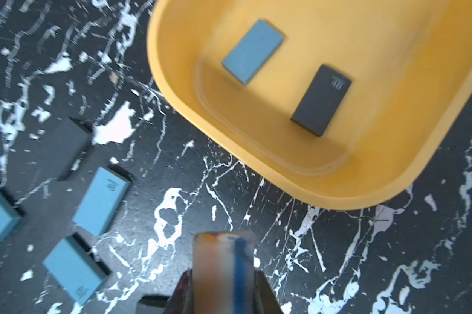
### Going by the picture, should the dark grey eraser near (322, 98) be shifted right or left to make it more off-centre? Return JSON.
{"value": "right"}

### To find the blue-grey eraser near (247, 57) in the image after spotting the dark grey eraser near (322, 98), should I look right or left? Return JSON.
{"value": "left"}

